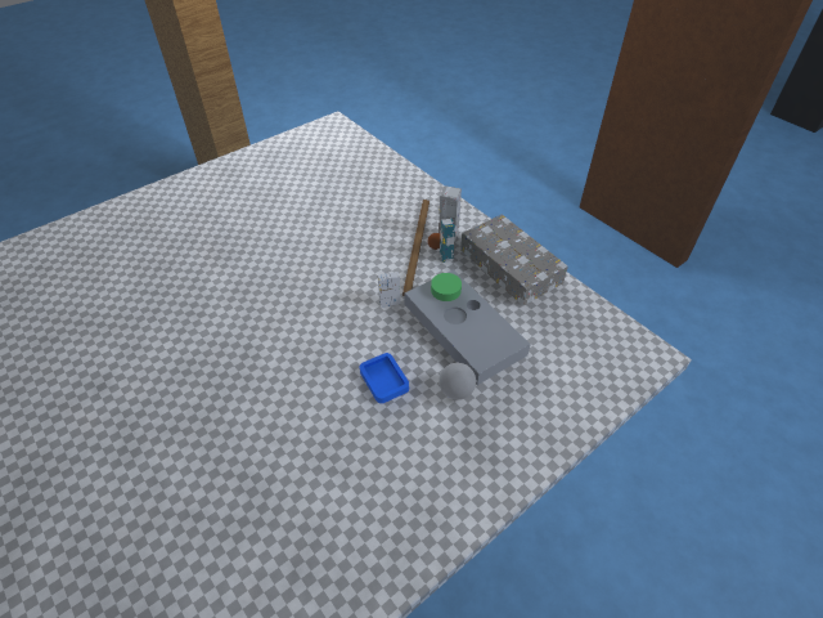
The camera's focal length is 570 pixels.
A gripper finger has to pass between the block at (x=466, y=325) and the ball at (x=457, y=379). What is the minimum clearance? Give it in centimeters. 0.6
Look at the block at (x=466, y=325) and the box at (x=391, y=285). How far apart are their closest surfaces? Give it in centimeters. 0.8
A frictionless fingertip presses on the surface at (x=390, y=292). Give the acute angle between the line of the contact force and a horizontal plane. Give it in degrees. 0
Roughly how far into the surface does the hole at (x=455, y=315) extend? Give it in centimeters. 0.5
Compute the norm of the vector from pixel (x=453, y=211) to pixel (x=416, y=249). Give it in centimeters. 10.2
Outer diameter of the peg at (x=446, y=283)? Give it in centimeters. 5.3
